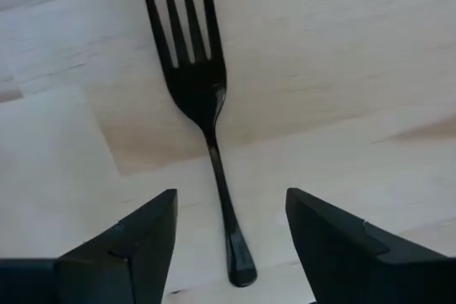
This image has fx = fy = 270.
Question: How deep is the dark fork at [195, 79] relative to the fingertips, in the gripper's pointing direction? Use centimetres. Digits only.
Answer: 1.7

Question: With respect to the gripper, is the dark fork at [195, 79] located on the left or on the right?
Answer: left

